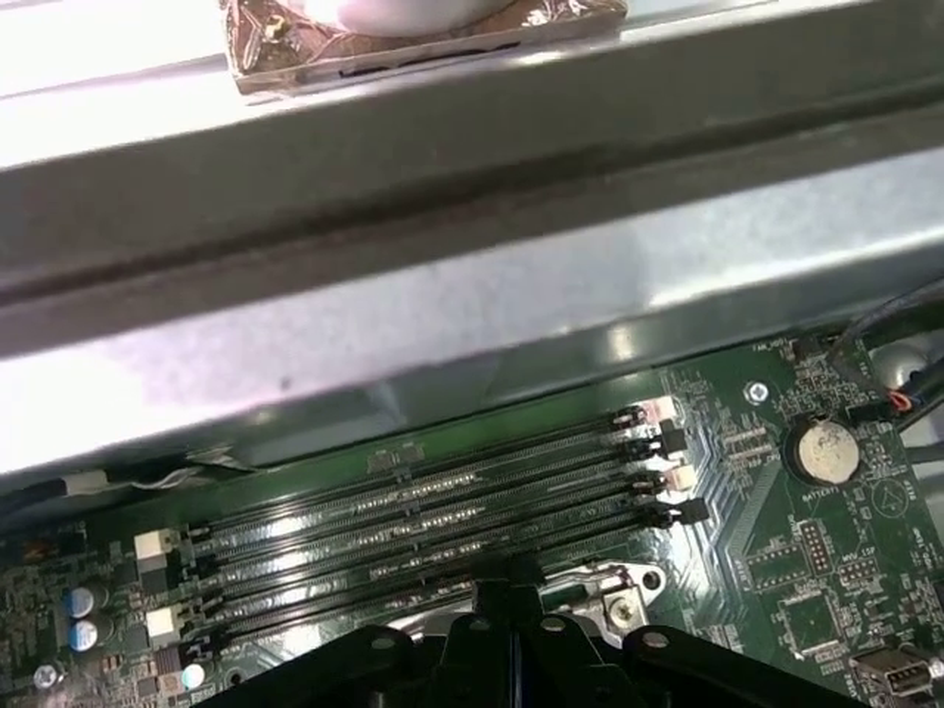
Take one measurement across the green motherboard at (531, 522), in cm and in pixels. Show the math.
Actual size: about 27.6 cm
Endpoints: (66, 524), (930, 521)
Size in pixels = sqrt((930 - 66)^2 + (524 - 521)^2) = 864 px
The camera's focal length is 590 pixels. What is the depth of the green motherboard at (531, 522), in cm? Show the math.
Distance from the camera = focal length * actual size / size in pixels = 590 * 27.6 / 864 = 18.8 cm
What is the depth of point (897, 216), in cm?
4.1
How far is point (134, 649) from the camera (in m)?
0.170
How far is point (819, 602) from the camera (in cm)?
18.4
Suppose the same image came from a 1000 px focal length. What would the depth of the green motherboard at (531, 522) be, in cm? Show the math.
Distance from the camera = focal length * actual size / size in pixels = 1000 * 27.6 / 864 = 31.9 cm
